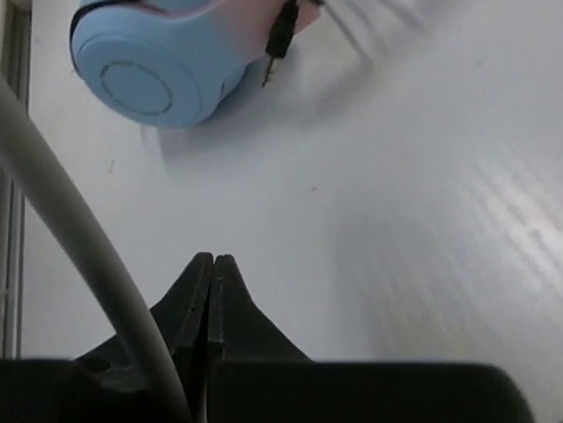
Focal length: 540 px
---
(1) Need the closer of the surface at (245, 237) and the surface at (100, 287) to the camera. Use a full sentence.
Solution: Between the surface at (245, 237) and the surface at (100, 287), the one closer to the camera is the surface at (100, 287).
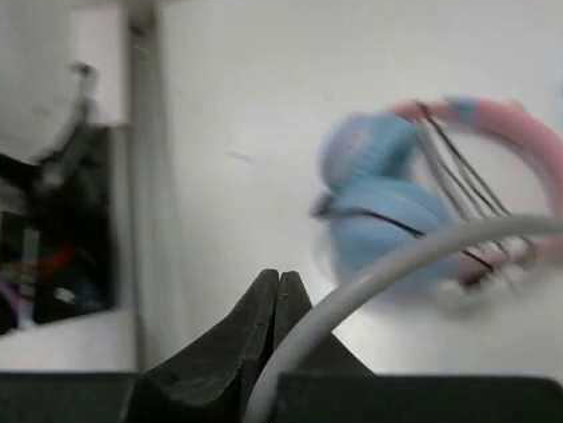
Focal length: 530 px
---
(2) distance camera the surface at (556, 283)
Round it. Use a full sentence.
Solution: Along the camera's viewing axis, the surface at (556, 283) is 0.39 m out.
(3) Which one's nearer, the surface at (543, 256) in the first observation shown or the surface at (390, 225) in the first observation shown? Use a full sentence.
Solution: Measured from the camera, the closer of the surface at (543, 256) in the first observation shown and the surface at (390, 225) in the first observation shown is the surface at (543, 256) in the first observation shown.
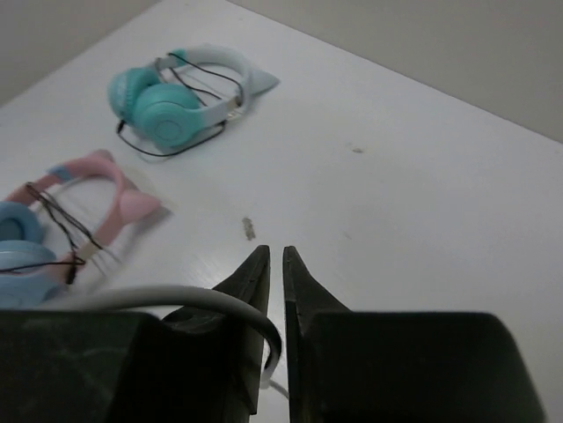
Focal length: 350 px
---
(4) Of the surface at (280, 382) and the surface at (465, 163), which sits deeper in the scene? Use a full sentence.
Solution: For the surface at (280, 382) versus the surface at (465, 163), the deeper object is the surface at (465, 163).
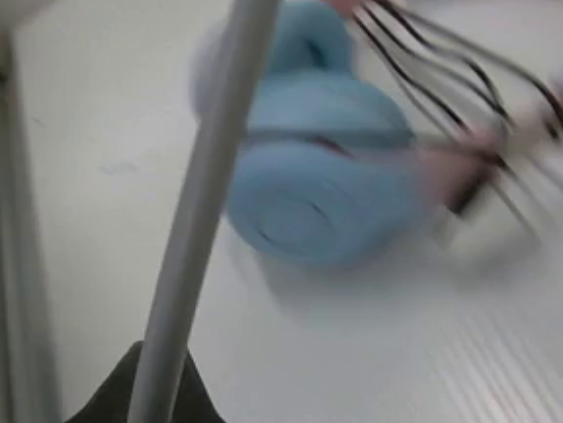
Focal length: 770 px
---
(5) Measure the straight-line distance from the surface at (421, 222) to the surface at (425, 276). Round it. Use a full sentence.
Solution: The straight-line distance between the surface at (421, 222) and the surface at (425, 276) is 0.03 m.
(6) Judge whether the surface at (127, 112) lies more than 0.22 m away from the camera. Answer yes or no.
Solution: Yes.
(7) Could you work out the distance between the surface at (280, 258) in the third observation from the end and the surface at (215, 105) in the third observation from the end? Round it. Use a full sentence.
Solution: The distance of the surface at (280, 258) in the third observation from the end from the surface at (215, 105) in the third observation from the end is about 0.19 m.
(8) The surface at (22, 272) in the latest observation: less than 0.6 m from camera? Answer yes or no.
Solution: Yes.
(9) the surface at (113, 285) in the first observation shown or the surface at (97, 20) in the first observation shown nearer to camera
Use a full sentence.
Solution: In the depth comparison of the surface at (113, 285) in the first observation shown and the surface at (97, 20) in the first observation shown, the closer one is the surface at (113, 285) in the first observation shown.
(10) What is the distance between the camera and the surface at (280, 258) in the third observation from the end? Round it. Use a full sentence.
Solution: The surface at (280, 258) in the third observation from the end lies at roughly 0.43 m from the camera.
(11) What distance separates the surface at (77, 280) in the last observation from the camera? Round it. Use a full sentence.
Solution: The distance from the camera to the surface at (77, 280) in the last observation is 0.41 m.
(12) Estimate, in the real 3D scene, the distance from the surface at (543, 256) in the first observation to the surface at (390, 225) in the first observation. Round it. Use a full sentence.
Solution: A straight line from the surface at (543, 256) in the first observation to the surface at (390, 225) in the first observation would be 0.05 m long.
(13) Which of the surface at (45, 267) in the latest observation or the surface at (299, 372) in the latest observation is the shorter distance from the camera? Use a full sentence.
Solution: Between the surface at (45, 267) in the latest observation and the surface at (299, 372) in the latest observation, the one that comes first in depth is the surface at (299, 372) in the latest observation.
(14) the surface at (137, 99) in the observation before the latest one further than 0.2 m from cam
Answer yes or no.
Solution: Yes.
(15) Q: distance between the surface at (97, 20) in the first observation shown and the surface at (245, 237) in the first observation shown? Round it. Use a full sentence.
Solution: The estimated distance from the surface at (245, 237) in the first observation shown to the surface at (97, 20) in the first observation shown is 0.11 m.
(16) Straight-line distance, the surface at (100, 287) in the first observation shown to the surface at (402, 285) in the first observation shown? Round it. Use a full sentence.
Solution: As the crow flies, the surface at (100, 287) in the first observation shown to the surface at (402, 285) in the first observation shown is 0.12 m.
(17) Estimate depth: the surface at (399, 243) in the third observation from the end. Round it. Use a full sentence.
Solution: The camera depth at the surface at (399, 243) in the third observation from the end is 0.35 m.
